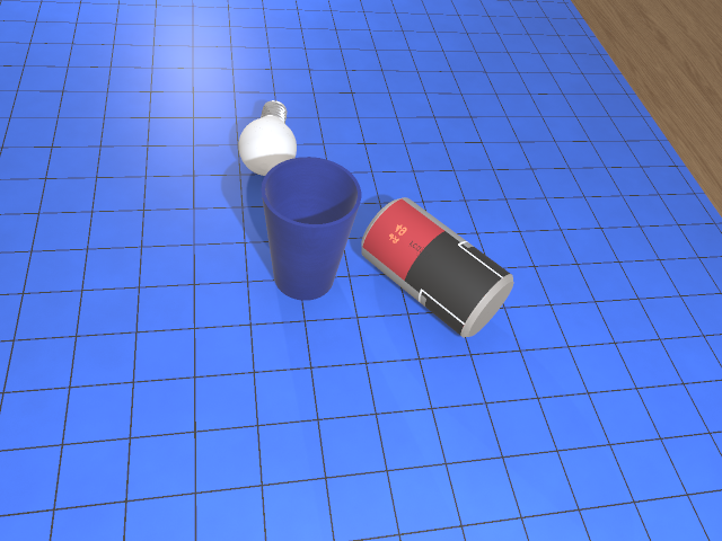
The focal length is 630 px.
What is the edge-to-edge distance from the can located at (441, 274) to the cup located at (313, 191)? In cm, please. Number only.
2

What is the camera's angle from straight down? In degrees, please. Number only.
39

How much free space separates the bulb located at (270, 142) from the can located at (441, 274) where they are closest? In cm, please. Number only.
12

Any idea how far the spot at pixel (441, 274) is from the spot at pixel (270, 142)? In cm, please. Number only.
21

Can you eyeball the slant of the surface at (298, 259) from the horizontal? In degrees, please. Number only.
84

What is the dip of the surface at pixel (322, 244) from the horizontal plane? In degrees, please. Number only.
84

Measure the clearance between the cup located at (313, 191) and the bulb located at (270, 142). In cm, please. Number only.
8

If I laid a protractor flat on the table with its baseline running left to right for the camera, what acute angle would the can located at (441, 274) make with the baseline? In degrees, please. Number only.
44

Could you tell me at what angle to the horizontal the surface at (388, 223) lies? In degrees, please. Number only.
32

